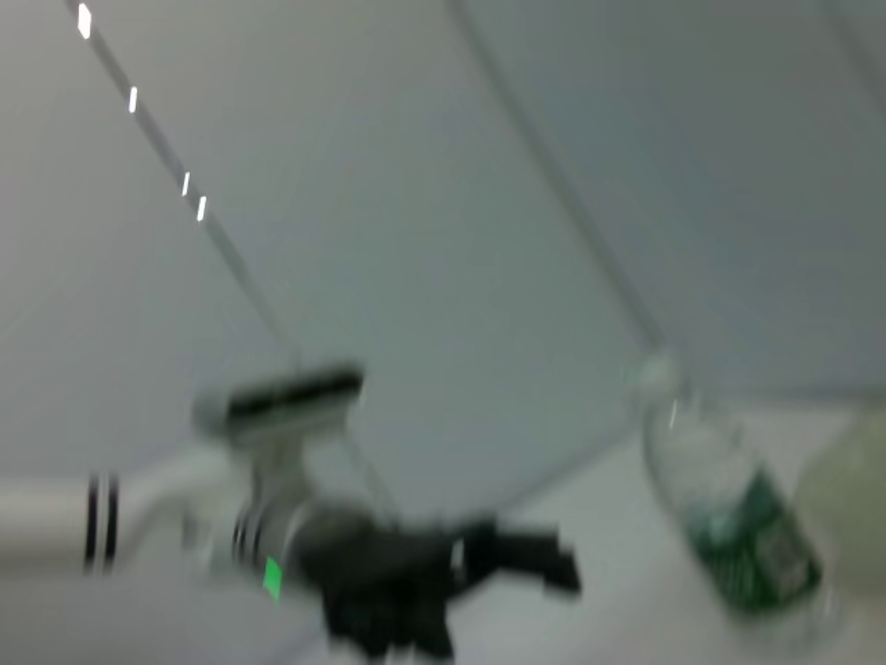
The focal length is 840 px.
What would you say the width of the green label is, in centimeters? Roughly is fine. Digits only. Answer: 5
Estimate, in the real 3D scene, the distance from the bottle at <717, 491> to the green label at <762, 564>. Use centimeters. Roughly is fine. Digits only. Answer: 4
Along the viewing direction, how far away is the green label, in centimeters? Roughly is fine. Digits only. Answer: 44
